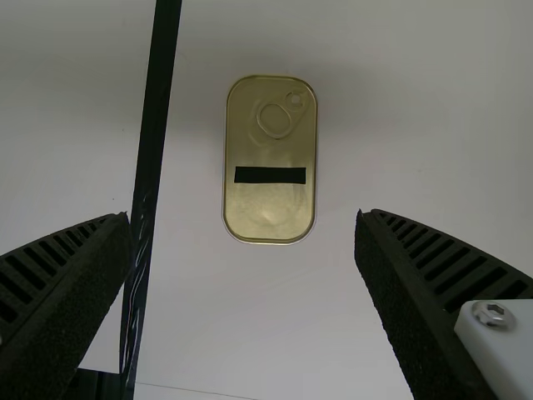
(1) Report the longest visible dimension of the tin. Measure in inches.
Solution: 4.0 inches, roughly.
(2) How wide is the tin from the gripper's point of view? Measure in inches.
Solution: Approximately 2.2 inches.
